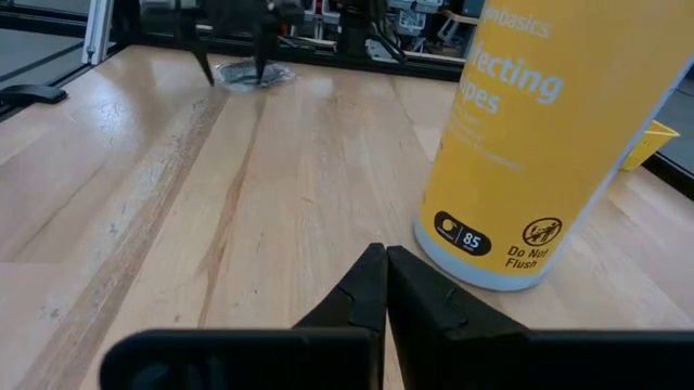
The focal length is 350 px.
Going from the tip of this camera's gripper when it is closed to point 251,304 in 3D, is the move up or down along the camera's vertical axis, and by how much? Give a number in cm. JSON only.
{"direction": "down", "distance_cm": 4.7}

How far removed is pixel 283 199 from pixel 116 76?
0.337m

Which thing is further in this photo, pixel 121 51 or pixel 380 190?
pixel 121 51

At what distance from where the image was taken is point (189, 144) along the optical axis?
349mm

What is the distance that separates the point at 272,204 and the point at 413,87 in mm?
402

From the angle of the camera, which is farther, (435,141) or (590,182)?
(435,141)

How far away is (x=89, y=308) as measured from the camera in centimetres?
19.5

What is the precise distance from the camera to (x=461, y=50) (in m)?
2.141

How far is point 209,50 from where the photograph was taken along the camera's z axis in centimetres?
58.8

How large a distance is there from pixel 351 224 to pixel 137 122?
0.259 metres

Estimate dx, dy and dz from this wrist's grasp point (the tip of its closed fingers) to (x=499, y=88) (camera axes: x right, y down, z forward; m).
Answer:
(0.068, -0.076, 0.075)

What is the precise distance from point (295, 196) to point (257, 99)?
218 mm

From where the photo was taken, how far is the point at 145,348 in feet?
0.116

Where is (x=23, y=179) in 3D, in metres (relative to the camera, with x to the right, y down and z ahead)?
(-0.253, -0.014, 0.271)

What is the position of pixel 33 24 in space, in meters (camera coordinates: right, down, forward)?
(-0.486, -0.266, 0.538)

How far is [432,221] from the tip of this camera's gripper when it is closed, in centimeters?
15.0

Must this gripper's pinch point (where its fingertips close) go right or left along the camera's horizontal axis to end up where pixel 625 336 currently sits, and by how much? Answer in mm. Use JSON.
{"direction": "right", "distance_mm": 17}

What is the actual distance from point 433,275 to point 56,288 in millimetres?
226

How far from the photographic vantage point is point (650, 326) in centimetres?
24.2

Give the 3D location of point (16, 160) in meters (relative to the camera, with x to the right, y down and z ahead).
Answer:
(-0.274, -0.030, 0.288)

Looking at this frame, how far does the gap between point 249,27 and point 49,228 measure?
25.7 cm

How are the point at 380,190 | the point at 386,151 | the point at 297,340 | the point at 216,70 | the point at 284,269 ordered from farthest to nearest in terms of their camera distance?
the point at 216,70
the point at 386,151
the point at 380,190
the point at 284,269
the point at 297,340

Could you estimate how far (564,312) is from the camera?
0.242 metres

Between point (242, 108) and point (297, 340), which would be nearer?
point (297, 340)

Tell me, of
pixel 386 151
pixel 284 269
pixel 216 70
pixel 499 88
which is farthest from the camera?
pixel 216 70

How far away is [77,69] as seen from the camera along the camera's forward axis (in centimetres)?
45.4

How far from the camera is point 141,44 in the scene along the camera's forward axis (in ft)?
1.878
